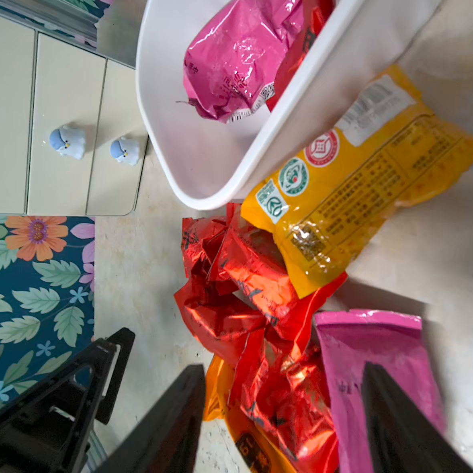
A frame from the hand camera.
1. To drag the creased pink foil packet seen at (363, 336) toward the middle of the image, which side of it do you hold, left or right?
left
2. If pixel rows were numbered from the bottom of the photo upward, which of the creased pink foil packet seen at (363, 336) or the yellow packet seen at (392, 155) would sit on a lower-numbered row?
the creased pink foil packet
